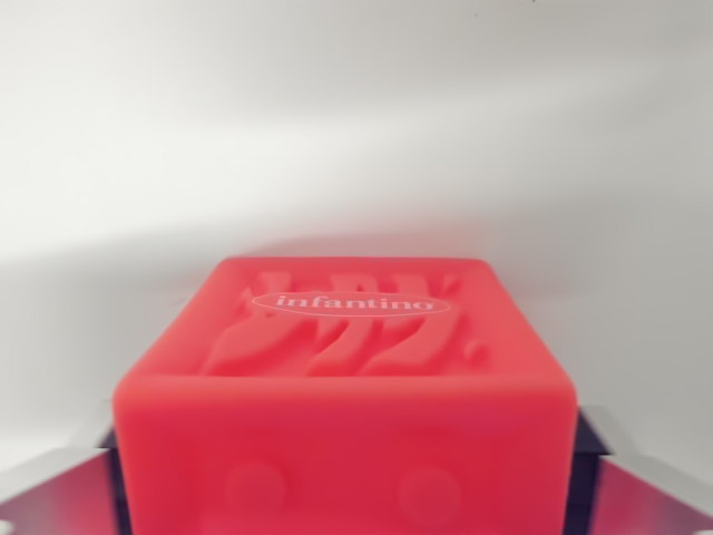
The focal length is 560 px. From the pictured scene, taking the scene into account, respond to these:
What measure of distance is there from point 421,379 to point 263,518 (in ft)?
0.089

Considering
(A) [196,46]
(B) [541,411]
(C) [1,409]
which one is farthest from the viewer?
(C) [1,409]

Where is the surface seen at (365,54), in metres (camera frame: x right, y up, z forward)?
(0.000, 0.039, 0.102)

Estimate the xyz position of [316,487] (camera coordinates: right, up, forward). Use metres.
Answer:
(-0.006, -0.028, 0.072)

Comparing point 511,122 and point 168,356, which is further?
point 511,122

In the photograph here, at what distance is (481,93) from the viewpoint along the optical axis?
0.340 ft

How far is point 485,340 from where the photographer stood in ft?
0.271

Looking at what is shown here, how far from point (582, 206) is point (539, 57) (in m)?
0.029

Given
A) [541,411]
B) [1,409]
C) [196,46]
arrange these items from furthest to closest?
[1,409] > [196,46] > [541,411]

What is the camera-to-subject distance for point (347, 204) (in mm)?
110

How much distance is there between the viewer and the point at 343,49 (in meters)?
0.102

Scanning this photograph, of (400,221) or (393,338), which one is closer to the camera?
(393,338)

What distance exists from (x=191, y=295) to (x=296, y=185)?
3.2cm

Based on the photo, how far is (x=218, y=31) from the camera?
0.331 ft

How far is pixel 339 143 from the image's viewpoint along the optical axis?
4.19 inches

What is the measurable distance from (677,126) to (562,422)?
0.214 feet

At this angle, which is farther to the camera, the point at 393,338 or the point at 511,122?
the point at 511,122

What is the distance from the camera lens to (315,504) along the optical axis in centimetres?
7.3

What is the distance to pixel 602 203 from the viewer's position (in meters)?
0.109

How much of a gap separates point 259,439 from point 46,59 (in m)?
0.080

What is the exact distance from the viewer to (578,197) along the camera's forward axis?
109 mm

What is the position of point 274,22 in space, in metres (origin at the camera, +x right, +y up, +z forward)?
(-0.016, 0.044, 0.100)

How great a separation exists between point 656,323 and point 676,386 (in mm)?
16
